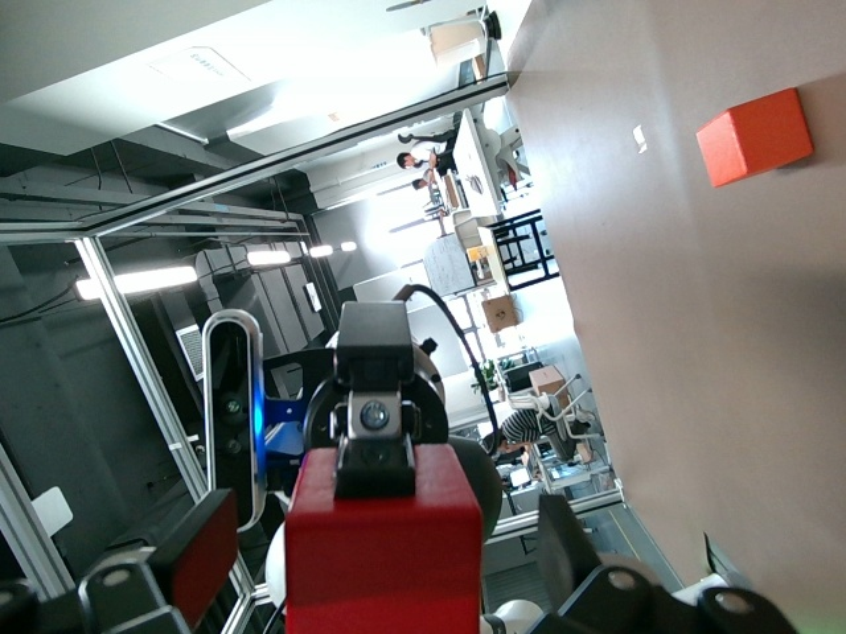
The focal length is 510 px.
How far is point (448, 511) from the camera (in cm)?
12.0
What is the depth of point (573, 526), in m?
0.13
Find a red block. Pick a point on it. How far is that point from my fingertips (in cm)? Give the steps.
Where the fingertips would meet: at (392, 505), depth ≈ 16.4 cm
Red block: at (759, 135), depth ≈ 35.8 cm
Forward = object depth - fingertip depth = 35.8 - 16.4 = 19.4 cm
Right of the fingertips ≈ 24.6 cm
Down from the fingertips ≈ -19.0 cm
Total distance = √(forward² + right² + down²) = √(19.4² + 24.6² + (-19.0)²) = 36.6 cm
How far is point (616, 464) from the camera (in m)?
1.37
